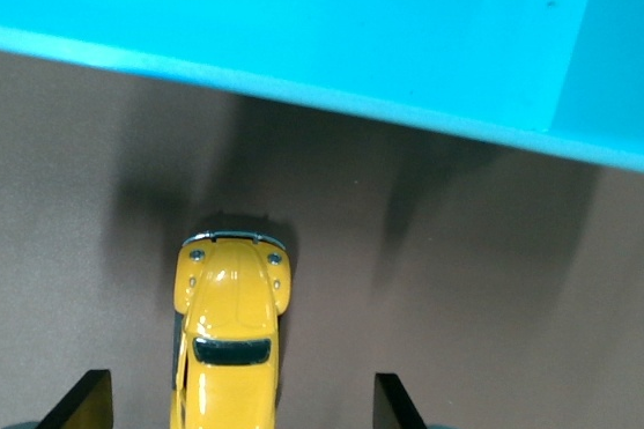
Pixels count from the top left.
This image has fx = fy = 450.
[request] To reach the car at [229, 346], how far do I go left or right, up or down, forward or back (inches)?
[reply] Left by 0.3 inches / up by 0.3 inches / forward by 0.7 inches.
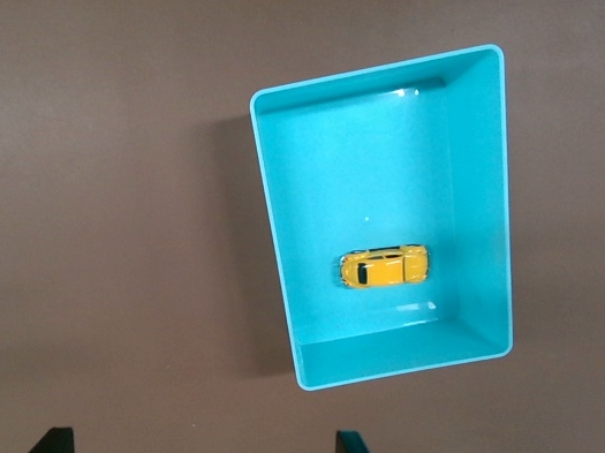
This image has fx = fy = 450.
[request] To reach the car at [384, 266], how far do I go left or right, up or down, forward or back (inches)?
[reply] Right by 7.5 inches / up by 1.2 inches / forward by 15.0 inches.
